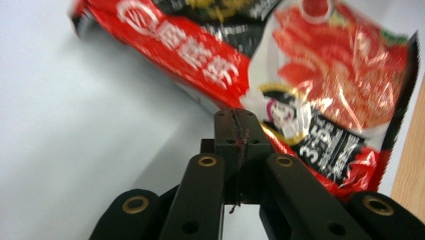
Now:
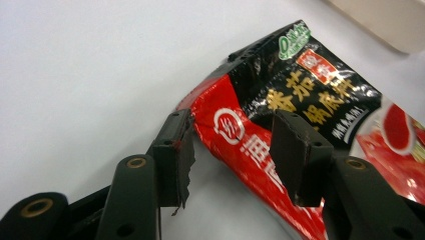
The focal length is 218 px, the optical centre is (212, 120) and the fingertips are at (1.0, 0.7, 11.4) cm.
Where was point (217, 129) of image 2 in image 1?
[121, 17]
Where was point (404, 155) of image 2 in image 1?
[320, 23]
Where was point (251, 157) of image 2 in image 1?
[162, 41]
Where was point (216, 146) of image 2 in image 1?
[119, 31]
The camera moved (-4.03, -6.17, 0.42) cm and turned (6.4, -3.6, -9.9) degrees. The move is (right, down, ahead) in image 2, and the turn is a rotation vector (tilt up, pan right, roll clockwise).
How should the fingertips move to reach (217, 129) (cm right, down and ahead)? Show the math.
Match in image 1: (121, 17)
Lens distortion: small
With the camera's turn undone = (121, 17) rotated by (-6.4, 3.6, 9.9) degrees = (156, 35)
Parallax in y = 35 - 129 = -94 px
Pixels from centre = 35 - 120 = -85 px
Depth = (focal length * move down - pixels from centre * move ahead) / parallax = (218 * (-6.17) - (-85) * 0.42) / (-94) = (-1345.06 - (-35.7)) / (-94) = -1309.36 / (-94) = 13.9 cm
Right of the camera = (x - centre x) * depth / focal length = (217 - 212) * 13.9 / 218 = 0.3 cm
Down from the camera = (y - centre y) * depth / focal length = (129 - 120) * 13.9 / 218 = 0.6 cm
Offset = (right, down, depth) - fingertips = (0.3, 0.6, 13.9) - (1.0, 0.7, 11.4) = (-0.7, -0.1, 2.5) cm
Is that point where the fingertips would close? no
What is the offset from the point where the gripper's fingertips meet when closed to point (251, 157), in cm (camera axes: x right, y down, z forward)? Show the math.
Match in image 1: (162, 41)
Lens distortion: small
With the camera's turn undone = (162, 41) rotated by (-6.4, 3.6, 9.9) degrees = (189, 62)
Parallax in y = 62 - 157 = -95 px
Pixels from centre = 62 - 120 = -58 px
Depth = (focal length * move down - pixels from centre * move ahead) / parallax = (218 * (-6.17) - (-58) * 0.42) / (-95) = (-1345.06 - (-24.36)) / (-95) = -1320.7 / (-95) = 13.9 cm
Right of the camera = (x - centre x) * depth / focal length = (251 - 212) * 13.9 / 218 = 2.5 cm
Down from the camera = (y - centre y) * depth / focal length = (157 - 120) * 13.9 / 218 = 2.4 cm
Offset = (right, down, depth) - fingertips = (2.5, 2.4, 13.9) - (1.0, 0.7, 11.4) = (1.5, 1.7, 2.5) cm
Is that point where the fingertips would close? no
